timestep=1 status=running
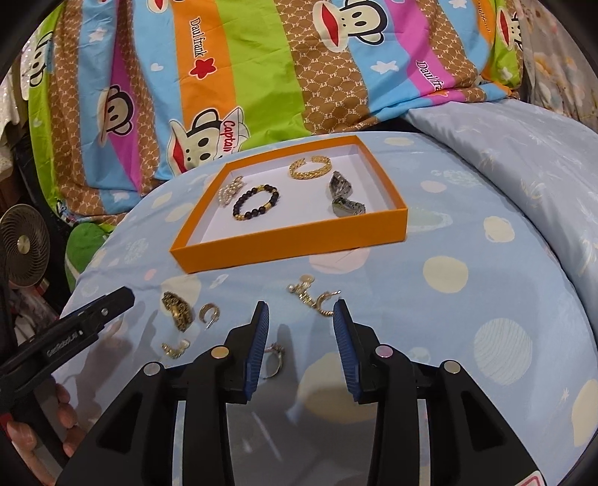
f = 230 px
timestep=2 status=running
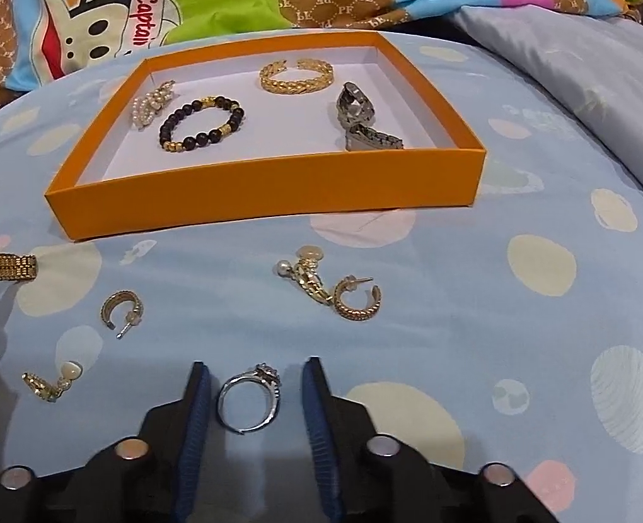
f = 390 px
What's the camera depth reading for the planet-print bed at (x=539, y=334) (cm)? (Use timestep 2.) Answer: I'd estimate 13.4 centimetres.
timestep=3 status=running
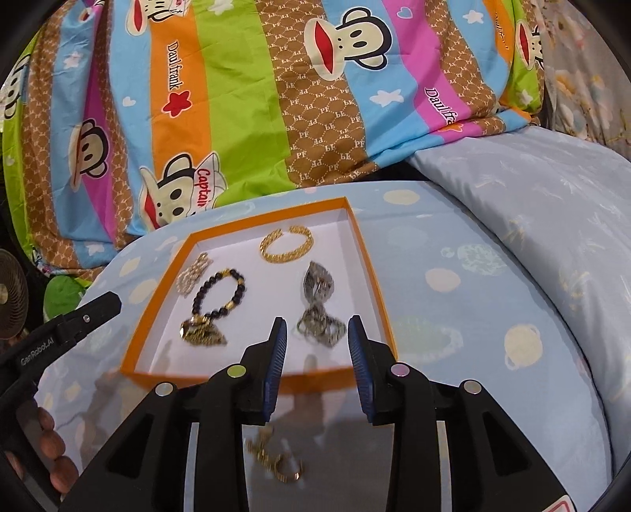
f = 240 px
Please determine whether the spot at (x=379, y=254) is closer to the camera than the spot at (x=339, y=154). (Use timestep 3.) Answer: Yes
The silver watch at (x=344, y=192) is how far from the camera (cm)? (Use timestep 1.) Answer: About 23.4 centimetres.
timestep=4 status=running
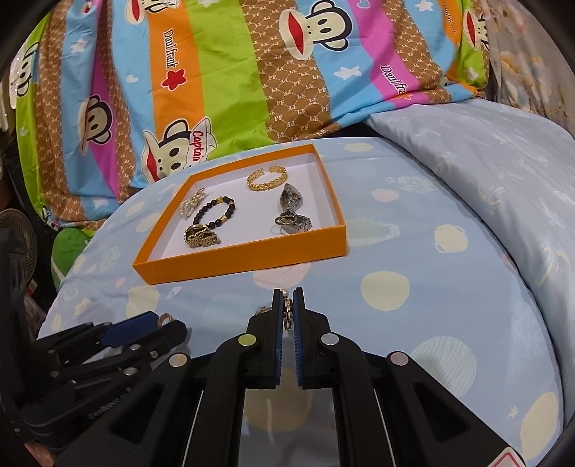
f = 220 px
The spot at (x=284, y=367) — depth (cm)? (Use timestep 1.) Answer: The camera is 12.8 centimetres from the spot at (x=284, y=367).
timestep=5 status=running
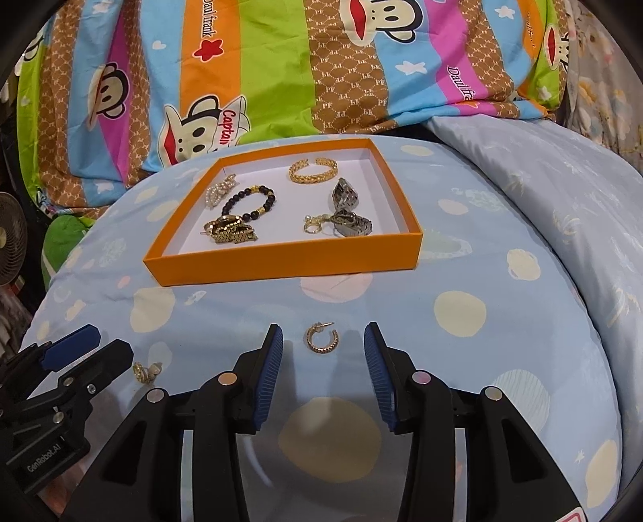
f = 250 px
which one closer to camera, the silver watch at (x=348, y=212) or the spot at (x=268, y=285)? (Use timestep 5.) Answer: Closer: the spot at (x=268, y=285)
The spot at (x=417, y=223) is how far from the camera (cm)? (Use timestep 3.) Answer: About 25.9 centimetres.
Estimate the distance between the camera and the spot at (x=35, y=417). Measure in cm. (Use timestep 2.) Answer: I'd estimate 11.1 centimetres.
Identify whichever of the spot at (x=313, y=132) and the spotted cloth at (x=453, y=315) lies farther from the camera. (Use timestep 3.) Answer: The spot at (x=313, y=132), I'd say.
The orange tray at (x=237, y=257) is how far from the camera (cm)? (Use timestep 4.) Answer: Somewhere near 17.8 centimetres.
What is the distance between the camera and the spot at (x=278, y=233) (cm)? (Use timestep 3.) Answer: I'd estimate 28.9 centimetres.
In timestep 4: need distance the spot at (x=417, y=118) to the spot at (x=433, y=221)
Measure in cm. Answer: Roughly 27.6 centimetres in a straight line.
